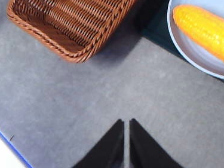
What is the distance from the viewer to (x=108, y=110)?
39.2 centimetres

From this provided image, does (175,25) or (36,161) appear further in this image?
(36,161)

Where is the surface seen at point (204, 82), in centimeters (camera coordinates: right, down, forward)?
(12.3, -0.2, 35.5)

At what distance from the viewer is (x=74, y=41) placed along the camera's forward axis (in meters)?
0.439

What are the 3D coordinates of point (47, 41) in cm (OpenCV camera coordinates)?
(-9.4, -6.2, 39.2)

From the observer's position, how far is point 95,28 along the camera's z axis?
0.430 meters

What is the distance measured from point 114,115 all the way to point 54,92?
111 millimetres

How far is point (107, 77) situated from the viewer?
409mm

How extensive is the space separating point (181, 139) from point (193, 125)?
2.4 cm

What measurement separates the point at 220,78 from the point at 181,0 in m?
0.125

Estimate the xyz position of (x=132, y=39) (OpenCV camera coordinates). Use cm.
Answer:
(3.2, -7.0, 41.3)

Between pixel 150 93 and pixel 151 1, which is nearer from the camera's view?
pixel 150 93

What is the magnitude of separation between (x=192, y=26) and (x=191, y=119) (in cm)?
12.0

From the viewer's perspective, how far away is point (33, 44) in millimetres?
480

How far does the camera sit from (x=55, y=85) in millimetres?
437

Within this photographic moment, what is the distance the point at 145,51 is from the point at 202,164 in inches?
6.80

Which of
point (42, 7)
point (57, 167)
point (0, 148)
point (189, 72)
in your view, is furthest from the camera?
point (42, 7)

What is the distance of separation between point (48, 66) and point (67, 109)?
0.087 m

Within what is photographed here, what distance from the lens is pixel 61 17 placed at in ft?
1.509

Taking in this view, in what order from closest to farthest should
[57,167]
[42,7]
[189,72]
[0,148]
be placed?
[189,72]
[57,167]
[0,148]
[42,7]

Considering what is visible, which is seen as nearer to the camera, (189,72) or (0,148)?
(189,72)

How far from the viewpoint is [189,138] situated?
1.120 feet

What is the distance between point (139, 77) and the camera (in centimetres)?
39.0
